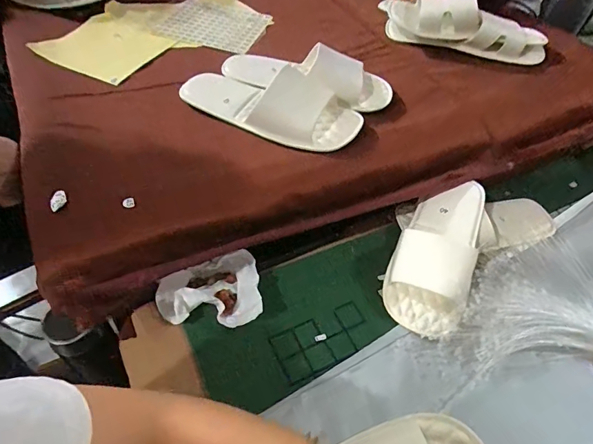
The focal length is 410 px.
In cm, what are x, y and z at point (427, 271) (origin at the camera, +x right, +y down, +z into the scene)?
(15.7, 6.0, 49.1)

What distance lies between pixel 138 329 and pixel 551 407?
1.495 feet

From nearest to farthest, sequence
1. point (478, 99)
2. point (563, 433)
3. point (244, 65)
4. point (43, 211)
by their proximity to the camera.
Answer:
point (563, 433) < point (43, 211) < point (244, 65) < point (478, 99)

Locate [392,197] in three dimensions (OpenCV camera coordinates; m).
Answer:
(0.123, -0.031, 0.528)

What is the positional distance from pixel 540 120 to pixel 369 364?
477 millimetres

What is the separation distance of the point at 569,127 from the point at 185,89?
1.927 ft

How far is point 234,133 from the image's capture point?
0.52 m

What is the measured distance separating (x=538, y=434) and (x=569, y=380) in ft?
0.26

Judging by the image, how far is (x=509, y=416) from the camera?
42.6 centimetres

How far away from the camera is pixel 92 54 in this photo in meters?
0.61

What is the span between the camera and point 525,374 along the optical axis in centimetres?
45.0

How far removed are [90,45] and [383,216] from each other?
19.50 inches

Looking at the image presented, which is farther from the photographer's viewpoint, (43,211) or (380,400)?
(43,211)

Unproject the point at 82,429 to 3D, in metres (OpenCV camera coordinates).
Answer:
(-0.127, 0.123, 0.244)

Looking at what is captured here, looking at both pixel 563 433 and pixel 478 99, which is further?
pixel 478 99

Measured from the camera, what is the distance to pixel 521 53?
0.70 m

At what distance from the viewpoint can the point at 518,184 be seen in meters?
0.64

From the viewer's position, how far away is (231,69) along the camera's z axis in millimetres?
588

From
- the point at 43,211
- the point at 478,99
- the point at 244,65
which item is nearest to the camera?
the point at 43,211

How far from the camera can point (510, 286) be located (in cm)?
49.3

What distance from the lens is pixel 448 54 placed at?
2.335 feet

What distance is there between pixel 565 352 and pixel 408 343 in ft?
0.59

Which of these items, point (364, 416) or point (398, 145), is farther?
point (398, 145)
